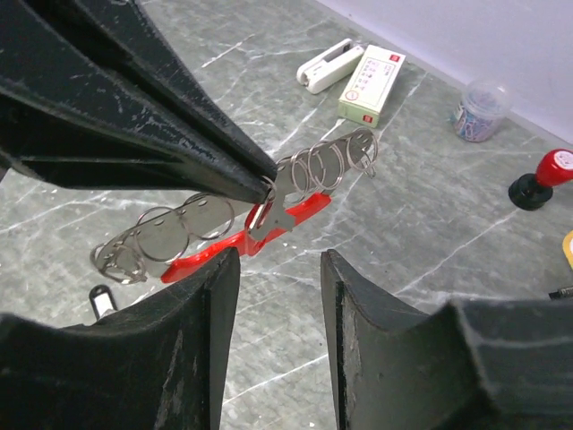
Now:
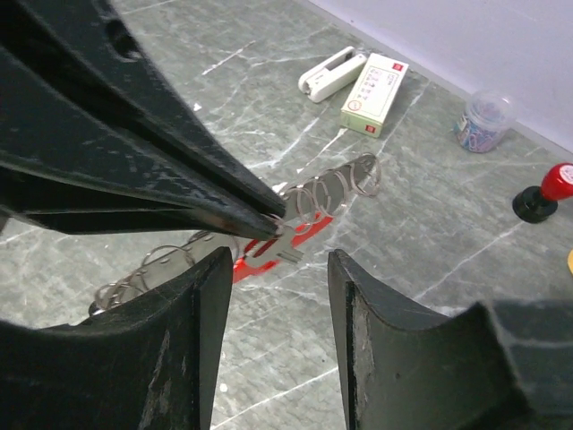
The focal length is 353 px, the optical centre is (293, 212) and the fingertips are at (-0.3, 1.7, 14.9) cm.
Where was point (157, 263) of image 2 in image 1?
[151, 225]
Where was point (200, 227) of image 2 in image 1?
[191, 187]
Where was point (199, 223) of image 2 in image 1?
[190, 183]
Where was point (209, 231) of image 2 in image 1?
[203, 194]
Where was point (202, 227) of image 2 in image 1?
[194, 186]
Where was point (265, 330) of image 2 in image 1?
[263, 314]
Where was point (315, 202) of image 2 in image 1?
[310, 173]
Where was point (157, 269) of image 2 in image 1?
[151, 230]
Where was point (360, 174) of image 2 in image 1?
[357, 152]
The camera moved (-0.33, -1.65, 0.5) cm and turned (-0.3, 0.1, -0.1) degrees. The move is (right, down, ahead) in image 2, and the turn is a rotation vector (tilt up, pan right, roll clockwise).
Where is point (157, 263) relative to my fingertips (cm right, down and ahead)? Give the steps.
Same point in image 1: (151, 225)
Lens distortion: small
With the camera's turn undone = (151, 225) rotated by (0.3, -0.1, 0.1) degrees = (150, 223)
Shift in y = 223 - 263 = -40 px
Pixels from centre = 223 - 212 = 11 px
Depth = (focal length × move down - pixels from centre × move ahead) / shift = (353 × (-1.65) - 11 × 0.5) / (-40) = (-582.45 - 5.5) / (-40) = -587.95 / (-40) = 14.7 cm
Right of the camera = (x - centre x) × depth / focal length = (157 - 293) × 14.7 / 353 = -5.7 cm
Down from the camera = (y - centre y) × depth / focal length = (263 - 212) × 14.7 / 353 = 2.1 cm
From the fingertips = (right, down, depth) - fingertips = (-5.7, 2.1, 14.7) - (-0.3, 1.7, 14.9) = (-5.4, 0.4, -0.2) cm
If I closed now, would that point be between the fingertips? no
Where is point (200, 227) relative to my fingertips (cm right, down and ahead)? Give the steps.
Same point in image 1: (191, 187)
Lens distortion: small
With the camera's turn undone = (191, 187) rotated by (0.3, -0.1, 0.1) degrees = (190, 185)
Shift in y = 185 - 227 = -42 px
Pixels from centre = 185 - 212 = -27 px
Depth = (focal length × move down - pixels from centre × move ahead) / shift = (353 × (-1.65) - (-27) × 0.5) / (-42) = (-582.45 - (-13.5)) / (-42) = -568.95 / (-42) = 13.5 cm
Right of the camera = (x - centre x) × depth / focal length = (200 - 293) × 13.5 / 353 = -3.6 cm
Down from the camera = (y - centre y) × depth / focal length = (227 - 212) × 13.5 / 353 = 0.6 cm
From the fingertips = (right, down, depth) - fingertips = (-3.6, 0.6, 13.5) - (-0.3, 1.7, 14.9) = (-3.3, -1.1, -1.4) cm
If I closed now, would that point be between the fingertips? maybe
